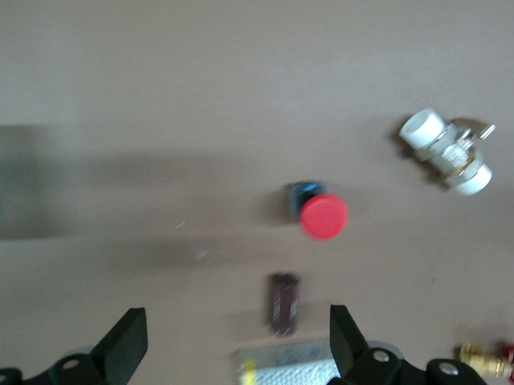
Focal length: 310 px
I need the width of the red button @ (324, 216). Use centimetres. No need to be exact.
4 centimetres
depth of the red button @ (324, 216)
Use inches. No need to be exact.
10 inches
